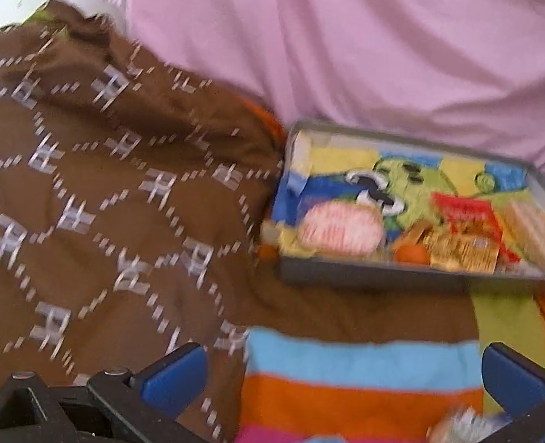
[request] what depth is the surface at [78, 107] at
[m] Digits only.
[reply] 0.339
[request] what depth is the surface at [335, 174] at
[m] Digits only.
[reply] 0.503
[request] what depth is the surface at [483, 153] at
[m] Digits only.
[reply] 0.537
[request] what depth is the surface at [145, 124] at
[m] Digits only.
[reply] 0.369
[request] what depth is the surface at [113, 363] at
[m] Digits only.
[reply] 0.244
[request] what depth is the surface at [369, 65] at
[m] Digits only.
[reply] 0.512
